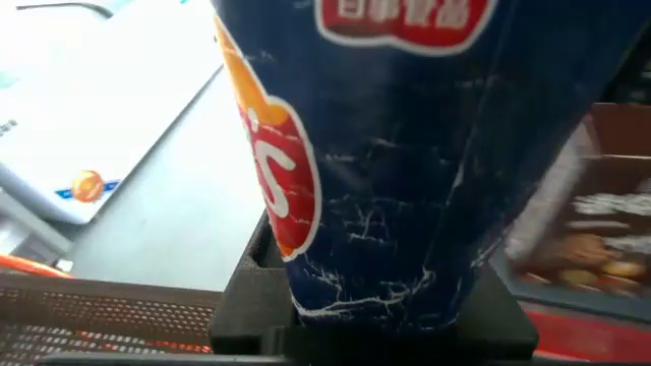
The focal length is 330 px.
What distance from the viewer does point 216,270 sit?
123.7 centimetres

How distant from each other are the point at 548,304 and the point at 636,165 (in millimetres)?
143

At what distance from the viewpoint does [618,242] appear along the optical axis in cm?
21.5

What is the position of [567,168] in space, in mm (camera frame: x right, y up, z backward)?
(135, 12, -190)

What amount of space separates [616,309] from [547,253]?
0.08 metres

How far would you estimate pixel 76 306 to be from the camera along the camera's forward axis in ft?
1.30

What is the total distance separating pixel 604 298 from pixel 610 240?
3.09 inches

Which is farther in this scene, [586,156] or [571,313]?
[571,313]

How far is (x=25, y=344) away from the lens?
1.393 feet

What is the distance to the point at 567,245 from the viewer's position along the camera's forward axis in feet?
0.75

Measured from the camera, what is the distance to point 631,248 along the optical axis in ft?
0.71

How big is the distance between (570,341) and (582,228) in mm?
117

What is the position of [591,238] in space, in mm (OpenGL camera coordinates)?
(171, -32, -218)

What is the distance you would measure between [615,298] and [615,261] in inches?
2.11

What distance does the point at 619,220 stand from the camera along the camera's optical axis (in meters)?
0.20

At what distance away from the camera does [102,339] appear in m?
0.42

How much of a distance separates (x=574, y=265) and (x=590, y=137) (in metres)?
0.10

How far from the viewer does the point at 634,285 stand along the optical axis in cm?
24.3

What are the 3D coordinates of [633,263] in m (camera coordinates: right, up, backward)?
(0.206, -0.050, -0.227)
